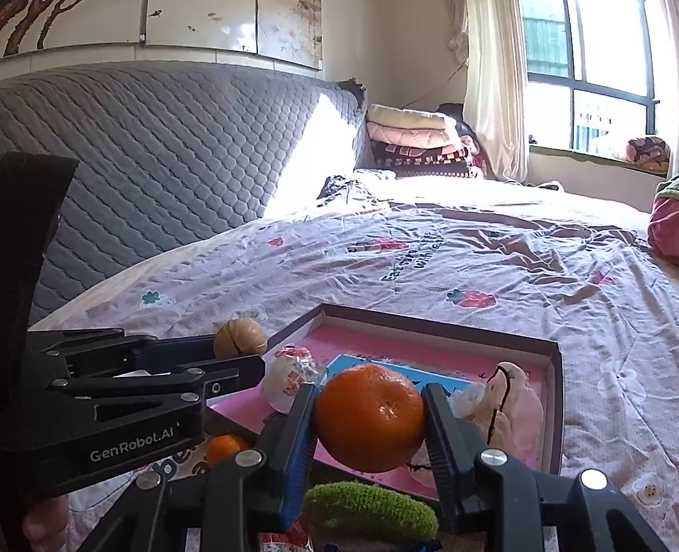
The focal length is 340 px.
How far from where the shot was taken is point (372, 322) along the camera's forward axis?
0.420 m

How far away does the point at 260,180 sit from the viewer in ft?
3.747

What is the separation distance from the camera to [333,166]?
1.551 meters

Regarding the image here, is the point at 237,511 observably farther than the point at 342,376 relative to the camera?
No

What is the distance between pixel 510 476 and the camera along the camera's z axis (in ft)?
0.199

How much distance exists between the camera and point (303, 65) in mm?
1627

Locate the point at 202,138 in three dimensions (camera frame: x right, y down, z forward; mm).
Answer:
(-415, -415, 915)

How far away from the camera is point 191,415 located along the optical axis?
103 millimetres

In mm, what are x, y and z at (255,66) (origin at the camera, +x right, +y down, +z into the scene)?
(-408, -972, 1336)

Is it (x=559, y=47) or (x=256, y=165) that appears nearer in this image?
(x=256, y=165)

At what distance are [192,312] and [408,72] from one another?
2.750 metres

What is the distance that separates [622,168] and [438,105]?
1606 millimetres

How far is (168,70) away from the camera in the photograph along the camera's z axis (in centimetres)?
79.0

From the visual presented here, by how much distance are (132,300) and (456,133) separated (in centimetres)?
191.1

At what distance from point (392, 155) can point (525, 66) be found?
4.561 feet

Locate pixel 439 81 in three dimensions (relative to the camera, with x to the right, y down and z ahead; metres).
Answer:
(0.766, -1.605, 2.383)

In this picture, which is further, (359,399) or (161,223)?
(161,223)

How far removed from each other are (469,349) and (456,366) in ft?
0.105

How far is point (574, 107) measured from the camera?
97.49 inches

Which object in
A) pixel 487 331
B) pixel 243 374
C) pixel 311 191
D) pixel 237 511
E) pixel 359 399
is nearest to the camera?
pixel 237 511

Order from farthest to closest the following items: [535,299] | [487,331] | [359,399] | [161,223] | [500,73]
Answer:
[500,73] > [161,223] > [535,299] > [487,331] > [359,399]

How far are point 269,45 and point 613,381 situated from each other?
177.5 cm

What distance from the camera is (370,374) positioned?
0.107m
